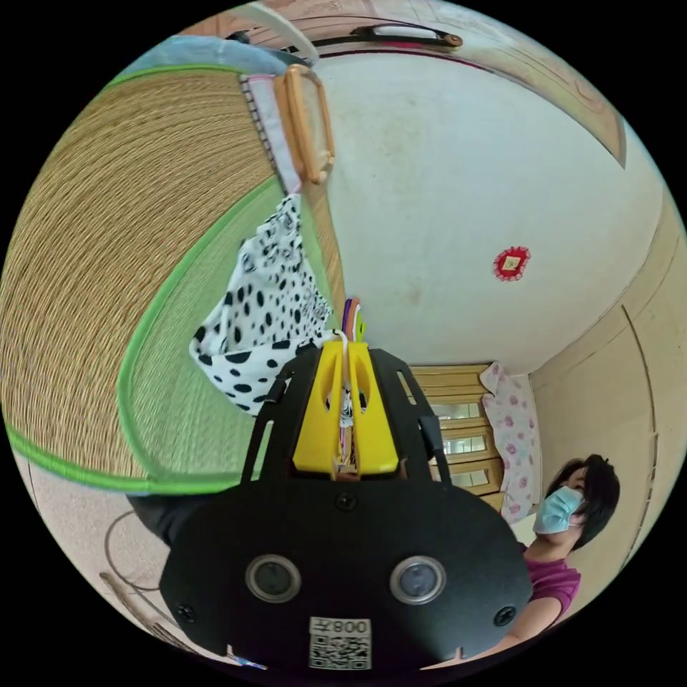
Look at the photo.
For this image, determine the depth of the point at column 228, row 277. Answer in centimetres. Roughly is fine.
about 28 cm
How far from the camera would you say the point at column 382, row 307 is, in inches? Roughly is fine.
about 59 in
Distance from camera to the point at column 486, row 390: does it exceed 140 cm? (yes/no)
yes
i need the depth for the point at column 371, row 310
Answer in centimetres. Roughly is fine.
about 154 cm
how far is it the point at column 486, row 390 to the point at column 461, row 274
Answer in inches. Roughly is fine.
about 65 in
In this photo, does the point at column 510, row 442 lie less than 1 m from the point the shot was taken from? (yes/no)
no
